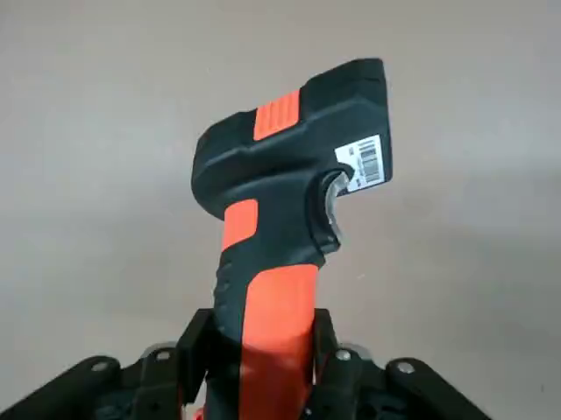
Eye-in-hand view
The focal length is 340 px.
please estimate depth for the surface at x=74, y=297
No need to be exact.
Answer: Around 19 inches.
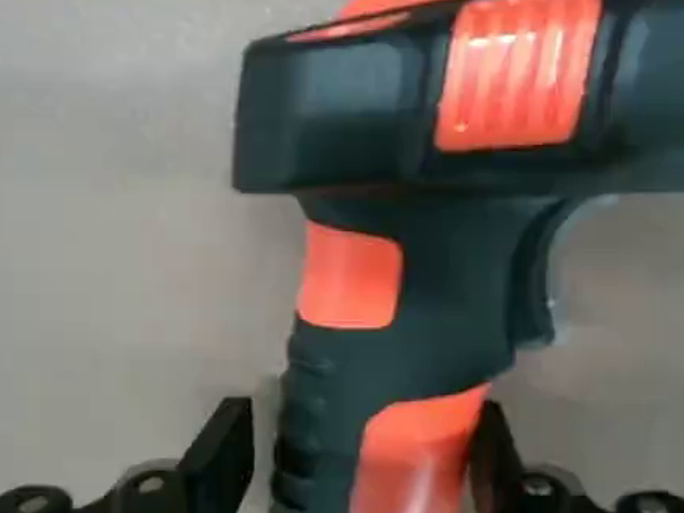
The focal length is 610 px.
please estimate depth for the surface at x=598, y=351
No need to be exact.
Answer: Around 6 inches.
